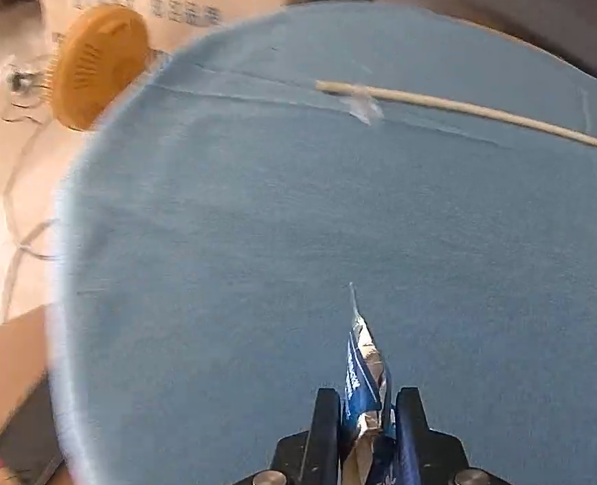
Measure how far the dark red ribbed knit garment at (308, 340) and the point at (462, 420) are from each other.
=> Not in frame
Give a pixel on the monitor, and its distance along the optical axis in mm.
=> Not in the image
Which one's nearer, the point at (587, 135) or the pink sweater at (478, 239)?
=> Can't see any pink sweater
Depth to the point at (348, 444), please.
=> 99 millimeters
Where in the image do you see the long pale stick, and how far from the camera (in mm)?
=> (501, 116), 384 millimeters
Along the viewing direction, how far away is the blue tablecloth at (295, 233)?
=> 256 millimeters
